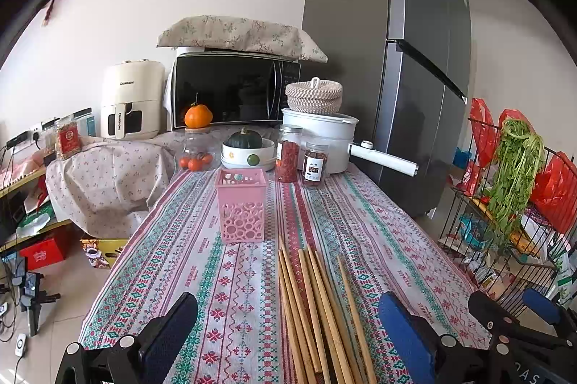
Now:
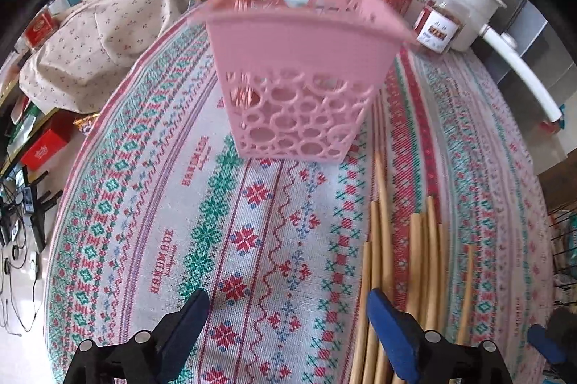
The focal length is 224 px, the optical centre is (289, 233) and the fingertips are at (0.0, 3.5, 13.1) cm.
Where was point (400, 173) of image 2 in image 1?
[291, 240]
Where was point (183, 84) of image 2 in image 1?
[189, 218]
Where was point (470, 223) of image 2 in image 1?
[338, 249]
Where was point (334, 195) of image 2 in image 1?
[262, 251]
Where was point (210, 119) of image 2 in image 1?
[207, 232]
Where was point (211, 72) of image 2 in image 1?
[202, 213]
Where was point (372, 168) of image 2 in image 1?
[278, 240]
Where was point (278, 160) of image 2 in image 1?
[238, 242]
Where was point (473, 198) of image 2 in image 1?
[338, 240]
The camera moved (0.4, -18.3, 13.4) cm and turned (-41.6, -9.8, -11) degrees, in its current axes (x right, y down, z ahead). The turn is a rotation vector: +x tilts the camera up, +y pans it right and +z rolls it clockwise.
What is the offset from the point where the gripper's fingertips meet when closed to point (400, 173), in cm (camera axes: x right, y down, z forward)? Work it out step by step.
Match in image 1: (291, 240)
Lens distortion: noticeable, but triangulation still works here
With the camera's turn undone = (291, 240) rotated by (41.6, 9.8, 11) degrees = (356, 50)
Shift in y = 50 − 173 = -123 px
Pixels from centre = 50 − 233 = -183 px
Depth = (focal length × move down − pixels from centre × move ahead) / shift = (224 × (-18.3) − (-183) × 13.4) / (-123) = (-4099.2 − (-2452.2)) / (-123) = -1647 / (-123) = 13.4 cm
Right of the camera ≈ 7.5 cm
Down from the camera ≈ -4.0 cm
Offset = (right, down, depth) − fingertips = (7.5, -4.0, 13.4) − (0.0, 3.5, 13.1) = (7.5, -7.5, 0.3) cm
Would the fingertips close on that exact spot? no
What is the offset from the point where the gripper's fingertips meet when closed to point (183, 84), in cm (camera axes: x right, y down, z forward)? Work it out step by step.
Match in image 1: (189, 218)
Lens distortion: too large to triangulate
Depth by eye ≈ 15.3 cm
Right of the camera ≈ -9.6 cm
Down from the camera ≈ -13.5 cm
Offset = (right, down, depth) − fingertips = (-9.6, -13.5, 15.3) − (0.0, 3.5, 13.1) = (-9.6, -17.0, 2.2) cm
Would the fingertips close on that exact spot? no
